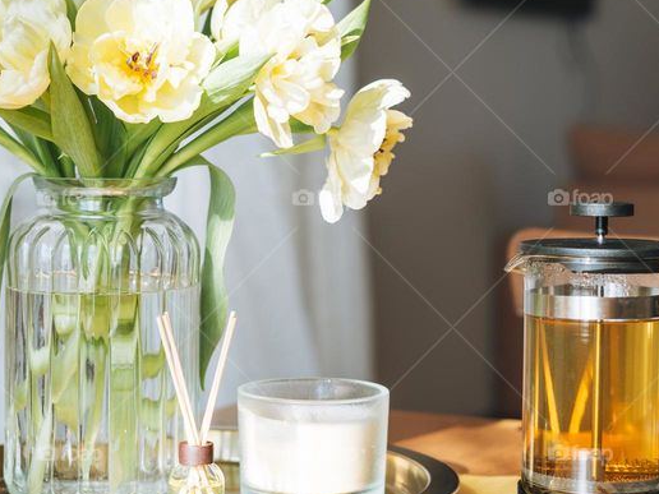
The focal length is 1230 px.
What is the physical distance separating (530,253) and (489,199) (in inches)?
69.4

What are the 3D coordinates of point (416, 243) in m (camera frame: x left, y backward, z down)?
(-0.19, -2.65, -0.01)

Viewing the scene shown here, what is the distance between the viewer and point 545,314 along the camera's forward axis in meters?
0.83

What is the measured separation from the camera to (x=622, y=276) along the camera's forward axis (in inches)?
32.0

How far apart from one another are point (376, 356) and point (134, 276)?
1.85m

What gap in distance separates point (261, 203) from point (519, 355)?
616mm

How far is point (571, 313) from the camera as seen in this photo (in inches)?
32.2

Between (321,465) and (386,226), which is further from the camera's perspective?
(386,226)

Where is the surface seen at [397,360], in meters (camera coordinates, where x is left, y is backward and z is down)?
(-0.15, -2.70, 0.25)

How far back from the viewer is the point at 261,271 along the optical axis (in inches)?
94.8

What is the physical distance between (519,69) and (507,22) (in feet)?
0.33

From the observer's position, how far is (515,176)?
2.55 m

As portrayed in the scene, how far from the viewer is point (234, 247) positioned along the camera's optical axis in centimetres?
236

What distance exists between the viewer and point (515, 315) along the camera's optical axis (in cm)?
257

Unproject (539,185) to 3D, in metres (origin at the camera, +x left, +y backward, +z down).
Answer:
(-0.43, -2.53, -0.13)

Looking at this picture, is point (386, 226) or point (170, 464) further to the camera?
point (386, 226)

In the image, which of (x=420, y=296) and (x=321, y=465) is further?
(x=420, y=296)

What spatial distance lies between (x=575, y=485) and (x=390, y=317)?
1898mm

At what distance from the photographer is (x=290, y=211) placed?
2467mm

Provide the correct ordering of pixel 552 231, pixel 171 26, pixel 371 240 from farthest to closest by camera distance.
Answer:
pixel 371 240 → pixel 552 231 → pixel 171 26

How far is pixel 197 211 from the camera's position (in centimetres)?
223

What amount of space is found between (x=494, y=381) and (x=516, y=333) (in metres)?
0.13

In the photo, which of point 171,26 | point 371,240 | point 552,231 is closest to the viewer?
point 171,26
